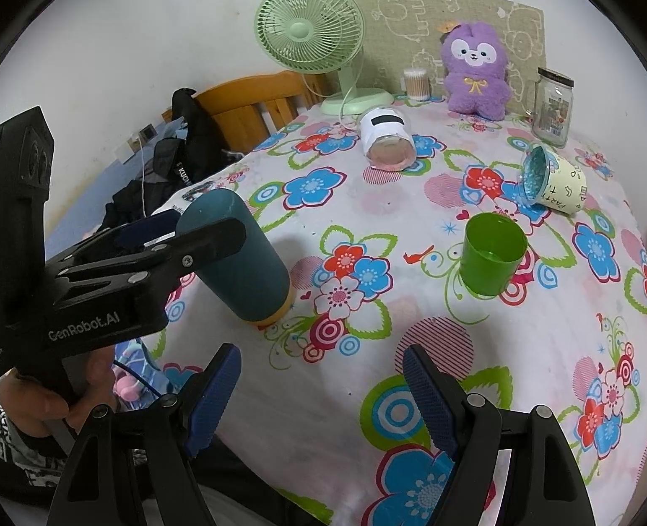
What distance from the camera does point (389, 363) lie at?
17.1 centimetres

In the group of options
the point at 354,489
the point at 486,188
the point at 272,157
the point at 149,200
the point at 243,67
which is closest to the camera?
the point at 354,489

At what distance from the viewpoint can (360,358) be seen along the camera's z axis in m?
0.18

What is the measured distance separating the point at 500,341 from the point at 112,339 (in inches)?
9.02

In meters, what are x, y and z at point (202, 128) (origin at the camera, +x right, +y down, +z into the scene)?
(-0.463, -0.528, 0.827)

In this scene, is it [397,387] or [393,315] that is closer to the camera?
[397,387]

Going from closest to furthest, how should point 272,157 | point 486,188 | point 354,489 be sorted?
point 354,489 < point 486,188 < point 272,157

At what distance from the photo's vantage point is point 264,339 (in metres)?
0.21

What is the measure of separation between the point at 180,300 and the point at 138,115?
1320 millimetres

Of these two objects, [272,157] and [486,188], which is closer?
[486,188]

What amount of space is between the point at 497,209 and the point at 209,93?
1.01 m

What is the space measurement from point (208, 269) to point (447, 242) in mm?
203

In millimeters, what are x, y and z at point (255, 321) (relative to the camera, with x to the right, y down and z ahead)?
(-59, 50, 214)

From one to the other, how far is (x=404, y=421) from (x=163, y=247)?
17.2 cm

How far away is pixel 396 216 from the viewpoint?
259 millimetres

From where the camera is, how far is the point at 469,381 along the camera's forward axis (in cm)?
14.5

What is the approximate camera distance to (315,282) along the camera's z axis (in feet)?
0.76

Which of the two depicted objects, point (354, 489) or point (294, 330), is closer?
point (354, 489)

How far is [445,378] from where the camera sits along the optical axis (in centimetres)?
8.2

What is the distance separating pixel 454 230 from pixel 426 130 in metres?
0.24

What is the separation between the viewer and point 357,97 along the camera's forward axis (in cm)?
50.2

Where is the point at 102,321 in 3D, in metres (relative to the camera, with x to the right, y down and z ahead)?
(-0.078, 0.019, 0.064)

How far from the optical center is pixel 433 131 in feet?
1.20
